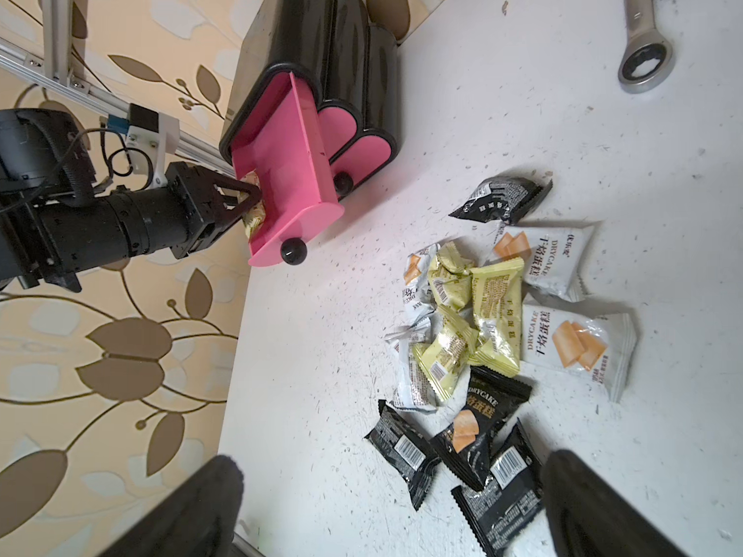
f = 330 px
To reach the white cookie packet located at 571,344 from the image centre, should the gripper move away from or towards the image's left edge?
away from
After a 90-degree clockwise rotation of the image, is the yellow packet located at 444,358 positioned below or above the white cookie packet located at 571,344?
above
